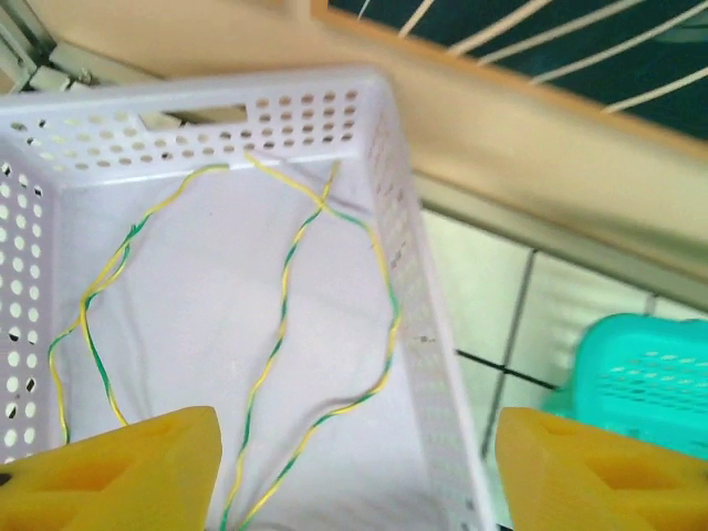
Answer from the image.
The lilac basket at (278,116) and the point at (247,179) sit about 0.060 metres from each other.
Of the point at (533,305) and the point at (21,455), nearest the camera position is the point at (21,455).
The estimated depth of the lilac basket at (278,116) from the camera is 0.298 metres.
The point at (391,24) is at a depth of 0.253 metres.
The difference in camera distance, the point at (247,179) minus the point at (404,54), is 0.067 metres.
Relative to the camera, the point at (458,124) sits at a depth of 0.306 metres.
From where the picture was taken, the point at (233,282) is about 0.311 metres away.
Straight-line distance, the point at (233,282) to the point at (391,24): 0.195 metres.
